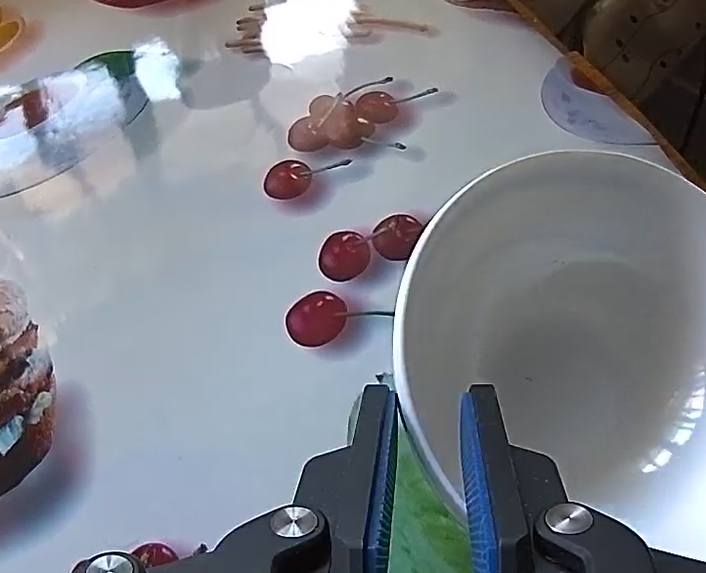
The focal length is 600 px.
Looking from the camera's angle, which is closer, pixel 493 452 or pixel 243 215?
pixel 493 452

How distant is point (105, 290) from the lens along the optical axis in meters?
0.20

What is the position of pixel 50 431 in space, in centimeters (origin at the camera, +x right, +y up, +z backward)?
(-10.0, -4.8, -17.5)

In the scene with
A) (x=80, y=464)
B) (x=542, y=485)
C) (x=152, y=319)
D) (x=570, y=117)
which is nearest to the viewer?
(x=542, y=485)

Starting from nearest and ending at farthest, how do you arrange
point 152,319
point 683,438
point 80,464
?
point 683,438 → point 80,464 → point 152,319

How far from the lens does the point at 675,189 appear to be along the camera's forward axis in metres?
0.14

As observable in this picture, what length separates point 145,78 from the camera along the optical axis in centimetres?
24.8

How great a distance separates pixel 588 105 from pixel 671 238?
0.400ft

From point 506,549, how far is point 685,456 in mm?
101

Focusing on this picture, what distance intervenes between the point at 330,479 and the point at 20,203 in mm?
190

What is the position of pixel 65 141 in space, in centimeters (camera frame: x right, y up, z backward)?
(-12.4, 5.9, -23.0)

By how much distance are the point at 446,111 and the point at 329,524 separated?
0.20m

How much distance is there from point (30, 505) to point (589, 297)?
18.2 centimetres

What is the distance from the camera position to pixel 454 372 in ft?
0.47

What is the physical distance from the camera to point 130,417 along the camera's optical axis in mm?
180

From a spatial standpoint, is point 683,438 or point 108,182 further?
point 108,182

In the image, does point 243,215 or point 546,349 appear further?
point 243,215

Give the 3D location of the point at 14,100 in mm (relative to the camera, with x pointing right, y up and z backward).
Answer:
(-162, 84, -241)

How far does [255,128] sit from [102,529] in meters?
0.16

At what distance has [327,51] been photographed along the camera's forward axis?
10.18 inches

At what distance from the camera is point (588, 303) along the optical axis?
0.16 metres

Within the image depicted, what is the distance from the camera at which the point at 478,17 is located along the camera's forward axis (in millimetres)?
274

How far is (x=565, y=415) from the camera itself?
0.16m
